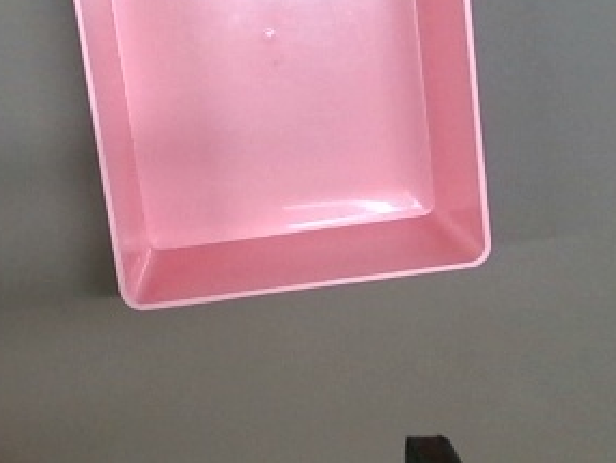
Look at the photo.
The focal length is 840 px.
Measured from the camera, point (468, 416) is 69 centimeters away.
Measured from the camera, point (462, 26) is 51 centimeters away.
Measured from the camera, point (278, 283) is 55 centimeters away.
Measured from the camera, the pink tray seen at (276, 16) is 59 centimeters away.
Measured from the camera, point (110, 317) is 64 centimeters away.
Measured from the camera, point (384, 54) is 61 centimeters away.
